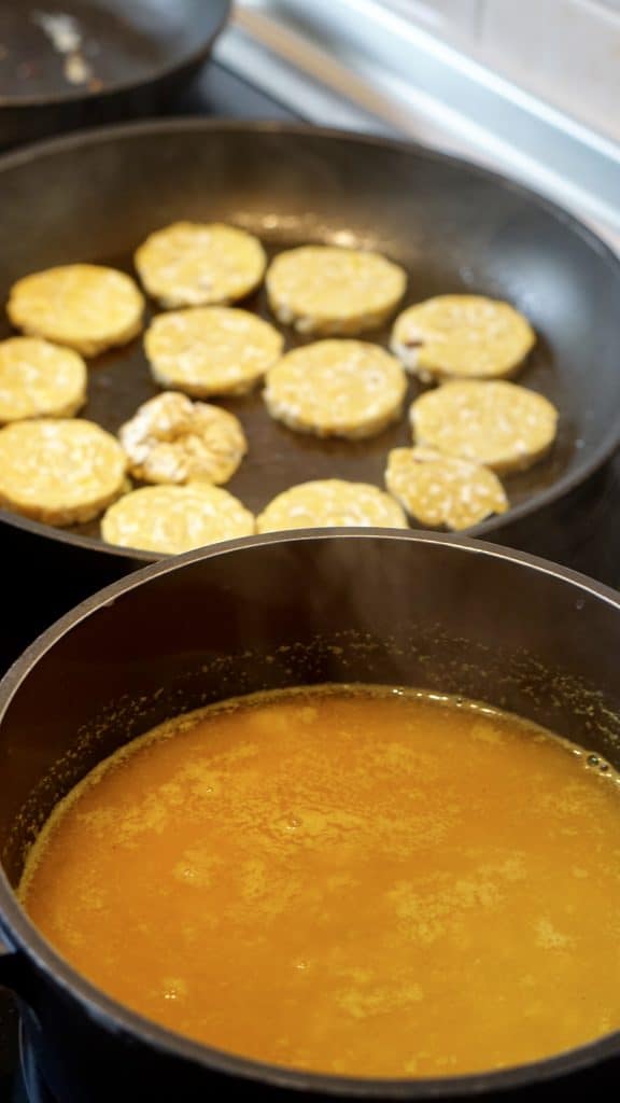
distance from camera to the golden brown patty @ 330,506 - 85 cm
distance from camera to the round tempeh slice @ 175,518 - 85 cm
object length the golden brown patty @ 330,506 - 6 cm
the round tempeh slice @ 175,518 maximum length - 6 cm
